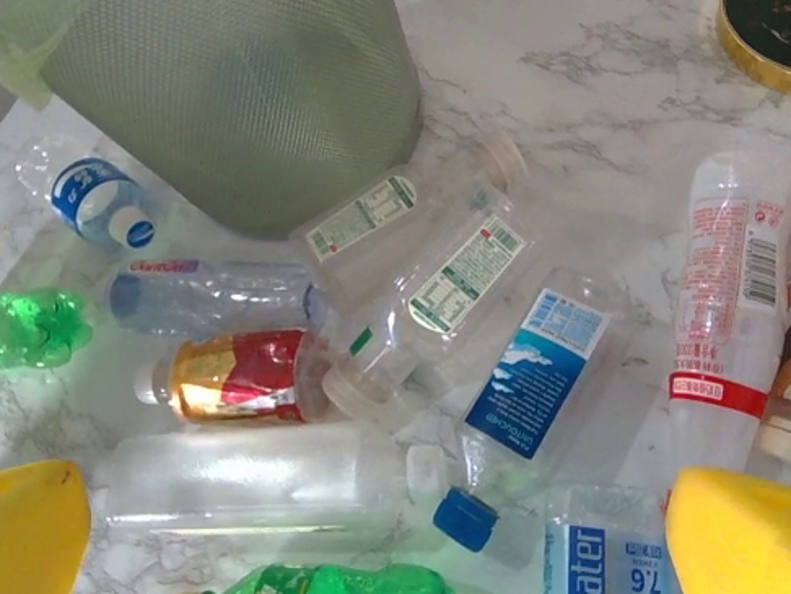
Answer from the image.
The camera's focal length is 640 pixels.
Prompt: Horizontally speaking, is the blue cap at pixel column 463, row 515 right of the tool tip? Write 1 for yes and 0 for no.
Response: 1

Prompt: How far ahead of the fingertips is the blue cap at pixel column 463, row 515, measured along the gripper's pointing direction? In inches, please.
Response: 7.0 in.

